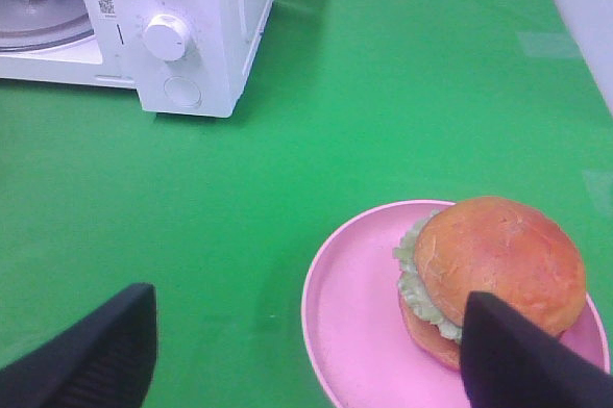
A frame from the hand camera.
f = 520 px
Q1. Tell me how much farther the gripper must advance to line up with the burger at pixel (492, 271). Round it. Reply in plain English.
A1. About 17 cm, forward only.

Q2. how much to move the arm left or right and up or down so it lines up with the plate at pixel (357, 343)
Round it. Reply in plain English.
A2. Shift 3 cm right and 16 cm down.

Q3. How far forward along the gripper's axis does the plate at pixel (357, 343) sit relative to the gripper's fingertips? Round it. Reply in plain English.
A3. Roughly 20 cm.

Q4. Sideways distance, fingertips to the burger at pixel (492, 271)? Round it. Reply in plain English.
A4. Looks like 11 cm right.

